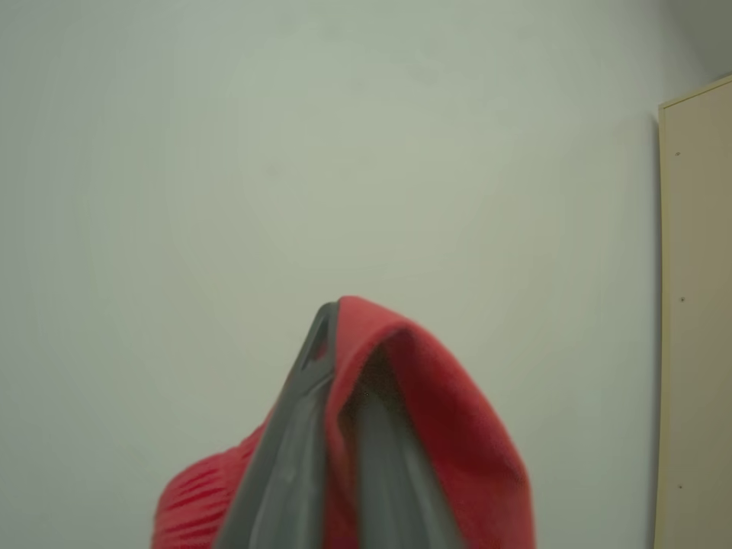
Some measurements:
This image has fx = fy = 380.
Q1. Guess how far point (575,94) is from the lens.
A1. 76.8cm

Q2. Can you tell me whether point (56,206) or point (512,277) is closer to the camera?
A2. Point (56,206)

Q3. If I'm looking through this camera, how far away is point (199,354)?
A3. 40.9cm

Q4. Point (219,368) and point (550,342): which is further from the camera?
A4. Point (550,342)

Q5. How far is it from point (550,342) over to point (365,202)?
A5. 41.8cm

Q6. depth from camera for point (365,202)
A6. 52.9cm

